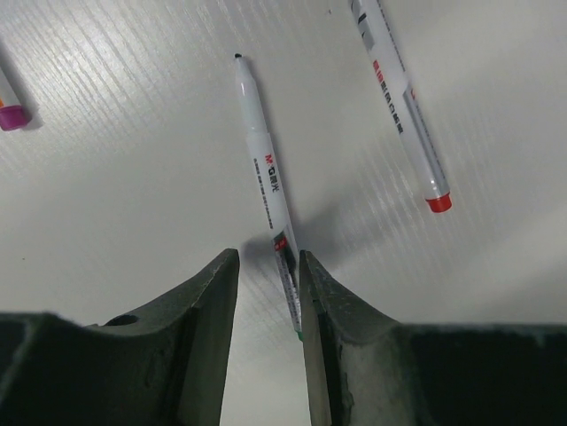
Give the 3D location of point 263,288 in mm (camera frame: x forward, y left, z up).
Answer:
(166, 9, -35)

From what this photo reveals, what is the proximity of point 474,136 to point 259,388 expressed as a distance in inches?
6.36

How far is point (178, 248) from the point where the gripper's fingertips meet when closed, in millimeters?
50

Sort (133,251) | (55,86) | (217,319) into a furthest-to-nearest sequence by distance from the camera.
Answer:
(133,251) → (55,86) → (217,319)

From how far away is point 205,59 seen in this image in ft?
0.437

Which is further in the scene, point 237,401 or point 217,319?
point 237,401

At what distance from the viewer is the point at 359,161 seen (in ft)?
0.481

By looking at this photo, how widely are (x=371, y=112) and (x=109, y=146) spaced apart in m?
0.109

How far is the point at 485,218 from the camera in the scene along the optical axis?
0.512ft

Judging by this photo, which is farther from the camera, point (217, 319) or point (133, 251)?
point (133, 251)

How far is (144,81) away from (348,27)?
81 mm

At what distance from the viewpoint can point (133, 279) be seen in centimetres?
16.3

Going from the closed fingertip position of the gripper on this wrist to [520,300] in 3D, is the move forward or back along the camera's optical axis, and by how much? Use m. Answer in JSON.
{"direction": "forward", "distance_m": 0.021}

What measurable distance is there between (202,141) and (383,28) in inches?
3.19

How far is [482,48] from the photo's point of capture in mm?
133

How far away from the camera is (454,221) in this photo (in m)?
0.156

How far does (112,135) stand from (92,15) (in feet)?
0.144

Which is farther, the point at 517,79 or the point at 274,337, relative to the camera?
the point at 274,337

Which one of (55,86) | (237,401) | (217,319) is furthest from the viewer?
(237,401)

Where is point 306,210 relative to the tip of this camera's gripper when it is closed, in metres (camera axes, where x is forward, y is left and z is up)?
(0.004, -0.010, 0.021)

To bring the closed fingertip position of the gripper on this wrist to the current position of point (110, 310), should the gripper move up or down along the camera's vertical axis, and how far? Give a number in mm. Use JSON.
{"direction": "down", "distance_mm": 27}

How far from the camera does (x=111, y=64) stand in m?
0.133

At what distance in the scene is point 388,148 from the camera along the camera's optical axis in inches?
5.71

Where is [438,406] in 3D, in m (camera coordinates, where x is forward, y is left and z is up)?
(0.030, -0.013, -0.016)

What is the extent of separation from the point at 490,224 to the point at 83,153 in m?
0.181

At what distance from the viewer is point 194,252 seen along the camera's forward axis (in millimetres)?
159

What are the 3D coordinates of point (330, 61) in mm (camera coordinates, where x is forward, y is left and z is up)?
(134, -19, 60)
